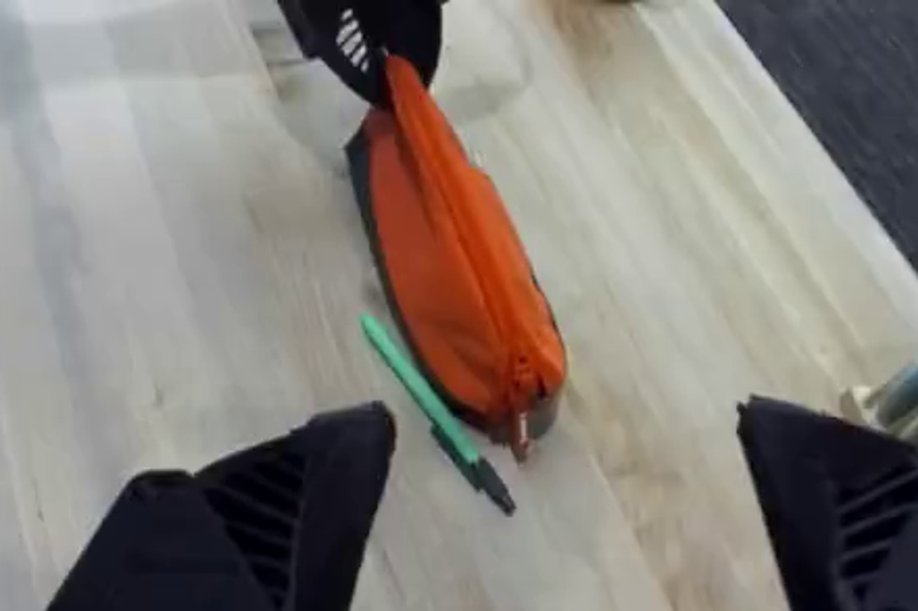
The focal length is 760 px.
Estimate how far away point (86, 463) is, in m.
0.38
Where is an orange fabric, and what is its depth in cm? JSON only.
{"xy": [472, 303], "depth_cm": 38.6}
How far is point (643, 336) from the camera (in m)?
0.50
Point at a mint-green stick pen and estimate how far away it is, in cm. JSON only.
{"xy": [449, 434], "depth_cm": 42.7}
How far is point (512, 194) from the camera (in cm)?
53.3
